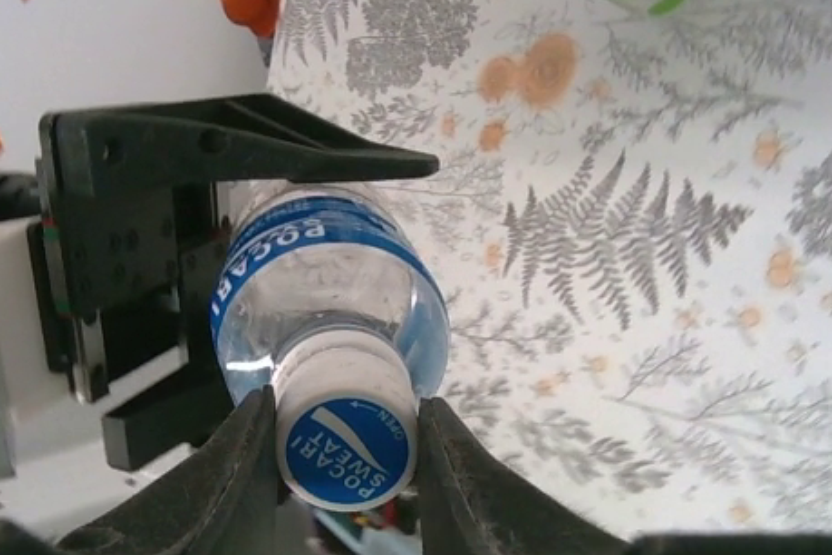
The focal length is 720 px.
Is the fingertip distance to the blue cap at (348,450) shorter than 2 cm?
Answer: No
